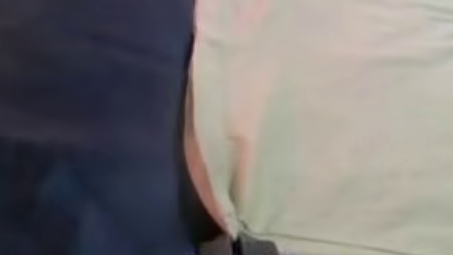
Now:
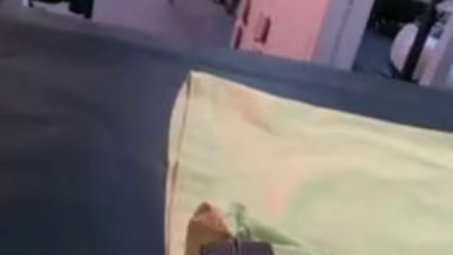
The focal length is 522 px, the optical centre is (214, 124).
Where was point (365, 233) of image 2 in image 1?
[346, 53]
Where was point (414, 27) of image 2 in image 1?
out of view
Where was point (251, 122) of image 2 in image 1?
out of view
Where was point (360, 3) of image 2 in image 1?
out of view
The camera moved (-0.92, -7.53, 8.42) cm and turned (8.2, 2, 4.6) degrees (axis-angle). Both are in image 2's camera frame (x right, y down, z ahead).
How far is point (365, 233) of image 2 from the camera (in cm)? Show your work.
Same point in image 1: (346, 53)
Lens distortion: small
Without the rotation = (346, 53) rotated by (-8.2, -2, -4.6) degrees = (322, 119)
Shift in y = 119 - 233 = -114 px
Pixels from centre = 119 - 124 = -5 px
Depth = (focal length * move down - pixels from centre * move ahead) / shift = (522 * (-7.53) - (-5) * 8.42) / (-114) = (-3930.66 - (-42.1)) / (-114) = -3888.56 / (-114) = 34.1 cm
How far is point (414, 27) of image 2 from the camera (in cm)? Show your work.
Same point in image 1: out of view, so can't triangulate
Estimated depth: about 316.4 cm
